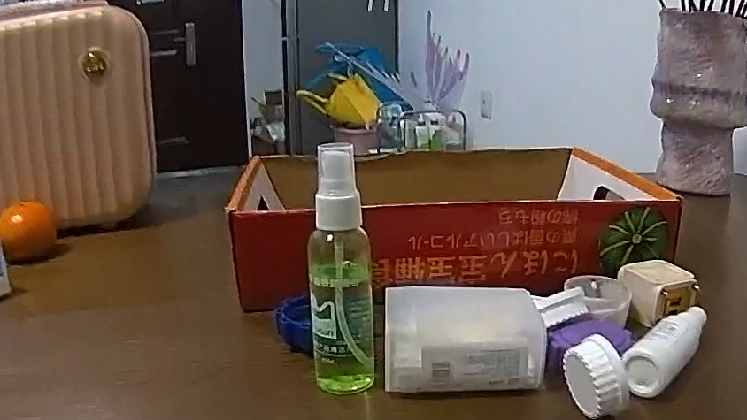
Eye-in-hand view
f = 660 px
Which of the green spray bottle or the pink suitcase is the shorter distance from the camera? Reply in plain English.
It's the green spray bottle.
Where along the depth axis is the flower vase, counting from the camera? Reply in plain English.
Estimated at 72.2 cm.
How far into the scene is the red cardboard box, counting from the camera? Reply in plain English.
43.8 cm, roughly.
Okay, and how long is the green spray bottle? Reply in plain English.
Approximately 12.8 cm.
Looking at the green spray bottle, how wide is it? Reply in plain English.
I'd estimate 3.1 cm.
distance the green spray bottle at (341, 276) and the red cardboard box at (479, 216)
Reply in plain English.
~14.8 cm
